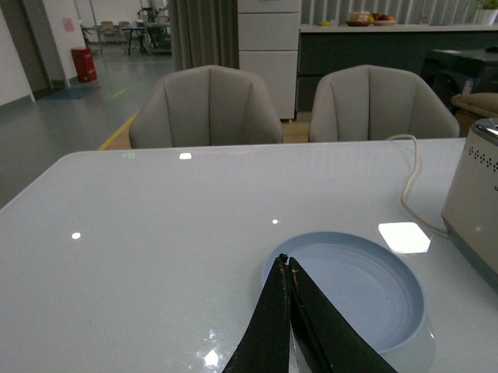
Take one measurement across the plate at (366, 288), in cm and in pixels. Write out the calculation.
Real span ≈ 20.0 cm
Edge pixels: (284, 242), (420, 323)
Span in pixels = √((420 - 284)² + (323 - 242)²) = 158 px
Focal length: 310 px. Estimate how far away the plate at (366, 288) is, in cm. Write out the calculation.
Distance from the camera = focal length · real span / span in pixels = 310 · 20.0 / 158 = 39.2 cm
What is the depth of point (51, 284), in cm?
43.2
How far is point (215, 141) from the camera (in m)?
1.074
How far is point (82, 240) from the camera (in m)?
0.514
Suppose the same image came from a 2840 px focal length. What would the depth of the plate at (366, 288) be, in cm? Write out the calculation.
Distance from the camera = focal length · real span / span in pixels = 2840 · 20.0 / 158 = 359.5 cm
